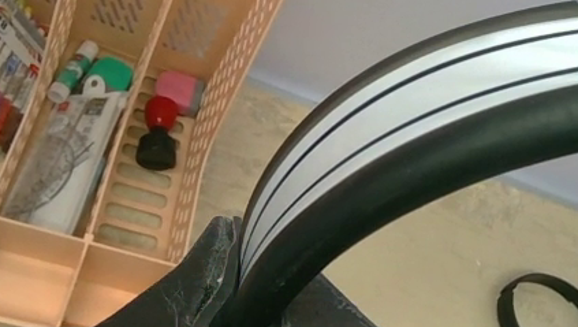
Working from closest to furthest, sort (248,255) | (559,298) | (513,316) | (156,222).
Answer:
(248,255)
(156,222)
(513,316)
(559,298)

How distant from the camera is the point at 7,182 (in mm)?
524

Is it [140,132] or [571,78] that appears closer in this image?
[571,78]

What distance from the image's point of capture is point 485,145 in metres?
0.070

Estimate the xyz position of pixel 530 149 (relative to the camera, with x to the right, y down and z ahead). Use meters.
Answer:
(0.029, -0.002, 0.069)

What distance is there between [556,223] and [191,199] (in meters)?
0.591

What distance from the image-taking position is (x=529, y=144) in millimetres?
69

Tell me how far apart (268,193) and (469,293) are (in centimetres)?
70.0

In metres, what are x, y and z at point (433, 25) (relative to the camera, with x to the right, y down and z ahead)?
(0.163, -0.156, 0.655)

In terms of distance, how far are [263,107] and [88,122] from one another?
231 millimetres

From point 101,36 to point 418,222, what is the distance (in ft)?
1.467

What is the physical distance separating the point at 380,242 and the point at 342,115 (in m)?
0.643

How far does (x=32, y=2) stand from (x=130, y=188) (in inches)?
8.58

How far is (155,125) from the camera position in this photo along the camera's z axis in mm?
623

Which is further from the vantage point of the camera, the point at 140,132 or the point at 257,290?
the point at 140,132

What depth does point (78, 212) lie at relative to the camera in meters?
0.527

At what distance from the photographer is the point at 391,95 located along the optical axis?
3.37 inches

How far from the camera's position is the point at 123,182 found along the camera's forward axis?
1.975 ft

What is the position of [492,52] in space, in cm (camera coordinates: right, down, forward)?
(2.8, -1.5, 8.0)

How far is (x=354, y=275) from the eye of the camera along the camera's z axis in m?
0.678

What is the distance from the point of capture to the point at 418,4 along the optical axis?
634 millimetres

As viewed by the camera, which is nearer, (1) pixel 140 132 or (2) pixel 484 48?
(2) pixel 484 48

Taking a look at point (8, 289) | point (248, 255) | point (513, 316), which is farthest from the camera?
point (513, 316)
